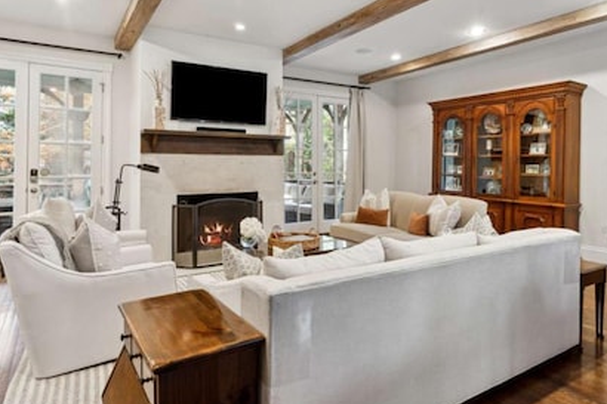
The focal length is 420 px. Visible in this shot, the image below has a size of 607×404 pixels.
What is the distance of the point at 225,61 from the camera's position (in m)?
5.14

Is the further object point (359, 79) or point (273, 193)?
point (359, 79)

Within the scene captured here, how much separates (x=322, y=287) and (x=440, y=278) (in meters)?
0.65

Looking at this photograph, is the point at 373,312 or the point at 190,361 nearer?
the point at 190,361

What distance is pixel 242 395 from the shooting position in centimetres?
152

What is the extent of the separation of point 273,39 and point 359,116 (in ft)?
7.89

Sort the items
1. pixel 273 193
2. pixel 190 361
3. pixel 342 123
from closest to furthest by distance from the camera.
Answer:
pixel 190 361
pixel 273 193
pixel 342 123

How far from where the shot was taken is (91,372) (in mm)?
2655

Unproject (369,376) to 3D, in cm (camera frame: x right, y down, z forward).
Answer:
(27, 70, 173)

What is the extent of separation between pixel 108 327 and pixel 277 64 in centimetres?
386

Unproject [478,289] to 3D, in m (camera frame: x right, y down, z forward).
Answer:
(0.88, 0.43, 2.06)

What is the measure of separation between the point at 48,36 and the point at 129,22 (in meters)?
1.36

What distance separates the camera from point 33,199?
494cm

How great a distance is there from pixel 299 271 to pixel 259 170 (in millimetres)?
3782

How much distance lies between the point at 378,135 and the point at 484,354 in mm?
5616

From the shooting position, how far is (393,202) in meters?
5.40

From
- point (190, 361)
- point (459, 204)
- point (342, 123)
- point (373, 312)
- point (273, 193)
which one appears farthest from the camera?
point (342, 123)

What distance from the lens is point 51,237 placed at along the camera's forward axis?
104 inches

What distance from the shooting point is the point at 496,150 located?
215 inches

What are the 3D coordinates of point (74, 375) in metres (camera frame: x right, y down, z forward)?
(-1.30, 0.98, 2.62)

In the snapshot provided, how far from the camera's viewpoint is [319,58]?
6.02m

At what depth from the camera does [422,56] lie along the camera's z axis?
578 cm

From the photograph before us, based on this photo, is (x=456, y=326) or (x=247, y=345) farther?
(x=456, y=326)
